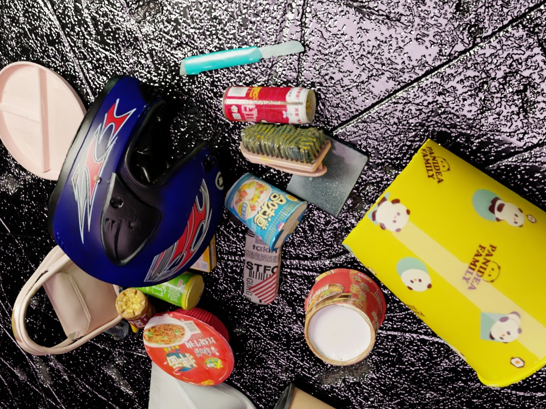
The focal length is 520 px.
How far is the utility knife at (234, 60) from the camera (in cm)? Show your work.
Edges: (179, 68), (301, 43)
Real span across the view ≈ 18.9 cm
Span in pixels = √((301 − 179)² + (68 − 43)²) = 125 px
Depth = focal length × real span ÷ span in pixels = 520 × 18.9 ÷ 125 = 78.6 cm
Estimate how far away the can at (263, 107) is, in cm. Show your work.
Edges: (222, 104), (316, 105)
Real span across the view ≈ 14.1 cm
Span in pixels = √((316 − 222)² + (105 − 104)²) = 94 px
Depth = focal length × real span ÷ span in pixels = 520 × 14.1 ÷ 94 = 78.0 cm
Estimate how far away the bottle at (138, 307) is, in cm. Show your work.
Edges: (121, 291), (147, 322)
Real span across the view ≈ 8.0 cm
Span in pixels = √((147 − 121)² + (322 − 291)²) = 40 px
Depth = focal length × real span ÷ span in pixels = 520 × 8.0 ÷ 40 = 104.0 cm
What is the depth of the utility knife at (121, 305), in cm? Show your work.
Edges: (121, 291), (137, 331)
Real span across the view ≈ 9.2 cm
Span in pixels = √((137 − 121)² + (331 − 291)²) = 43 px
Depth = focal length × real span ÷ span in pixels = 520 × 9.2 ÷ 43 = 111.3 cm
